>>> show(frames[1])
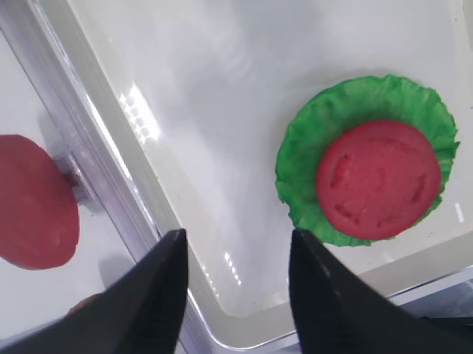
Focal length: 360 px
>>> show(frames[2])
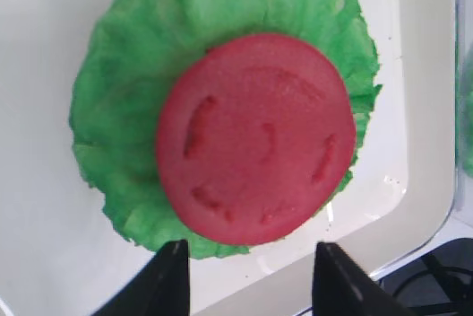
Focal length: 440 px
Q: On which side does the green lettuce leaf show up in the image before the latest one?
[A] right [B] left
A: [A]
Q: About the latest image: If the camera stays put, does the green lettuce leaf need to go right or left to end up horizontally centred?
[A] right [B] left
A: [A]
